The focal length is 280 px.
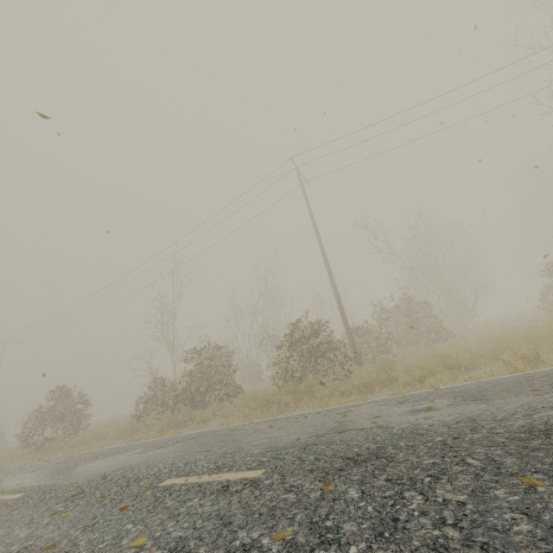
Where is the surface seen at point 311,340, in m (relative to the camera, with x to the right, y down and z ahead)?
(1.38, 2.50, 10.88)

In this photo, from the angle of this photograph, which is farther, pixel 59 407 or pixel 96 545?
pixel 59 407

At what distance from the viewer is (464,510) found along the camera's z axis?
1.61 metres

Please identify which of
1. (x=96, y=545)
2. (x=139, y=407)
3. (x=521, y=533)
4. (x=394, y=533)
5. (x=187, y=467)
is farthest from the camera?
(x=139, y=407)

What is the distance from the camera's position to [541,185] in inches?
1227

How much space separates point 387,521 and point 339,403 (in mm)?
5579

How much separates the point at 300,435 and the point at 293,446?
47cm

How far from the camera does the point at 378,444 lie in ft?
9.65

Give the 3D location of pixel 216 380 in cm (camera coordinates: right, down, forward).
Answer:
(-290, 503, 1335)

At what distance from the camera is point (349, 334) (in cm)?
1358

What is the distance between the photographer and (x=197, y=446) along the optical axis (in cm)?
527

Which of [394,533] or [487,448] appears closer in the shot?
[394,533]

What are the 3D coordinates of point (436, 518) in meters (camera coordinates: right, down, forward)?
(0.93, 1.40, 1.60)

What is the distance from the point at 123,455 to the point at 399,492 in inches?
265

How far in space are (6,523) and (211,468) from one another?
2712mm

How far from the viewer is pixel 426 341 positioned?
15727 millimetres

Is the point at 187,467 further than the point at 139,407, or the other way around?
the point at 139,407

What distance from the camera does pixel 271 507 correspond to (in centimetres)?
220

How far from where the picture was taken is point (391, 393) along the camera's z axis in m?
6.42

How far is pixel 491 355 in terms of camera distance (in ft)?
27.4

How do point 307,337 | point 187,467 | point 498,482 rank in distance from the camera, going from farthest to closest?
1. point 307,337
2. point 187,467
3. point 498,482
